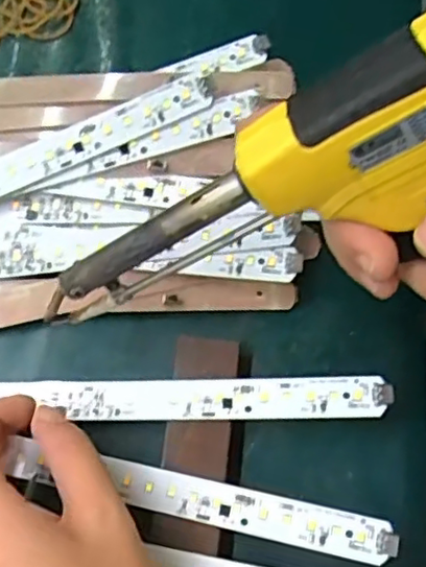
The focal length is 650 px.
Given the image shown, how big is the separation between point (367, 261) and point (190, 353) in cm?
10.2

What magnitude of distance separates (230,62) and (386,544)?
0.238 meters

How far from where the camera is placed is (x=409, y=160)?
211 millimetres

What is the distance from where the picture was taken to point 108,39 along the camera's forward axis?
1.209ft

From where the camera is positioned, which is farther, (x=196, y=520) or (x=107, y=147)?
(x=107, y=147)

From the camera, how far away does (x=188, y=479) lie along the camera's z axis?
0.277 metres

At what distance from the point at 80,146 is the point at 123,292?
0.283 feet

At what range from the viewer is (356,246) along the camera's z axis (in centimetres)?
23.0

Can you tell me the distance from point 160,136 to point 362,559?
20.6 centimetres

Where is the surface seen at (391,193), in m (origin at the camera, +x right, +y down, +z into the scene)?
(0.058, -0.029, 0.221)

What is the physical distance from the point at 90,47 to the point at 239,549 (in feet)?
0.899

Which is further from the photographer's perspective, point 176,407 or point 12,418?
point 176,407

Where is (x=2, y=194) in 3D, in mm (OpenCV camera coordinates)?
(-100, -42, 308)

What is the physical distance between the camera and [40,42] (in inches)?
14.42

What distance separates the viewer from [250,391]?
288mm

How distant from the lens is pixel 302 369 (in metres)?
0.319

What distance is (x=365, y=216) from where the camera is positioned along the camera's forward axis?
229mm

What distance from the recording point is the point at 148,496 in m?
0.276

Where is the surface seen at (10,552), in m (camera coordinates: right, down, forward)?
(-0.065, 0.086, 0.201)

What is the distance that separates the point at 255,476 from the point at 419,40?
0.195 meters
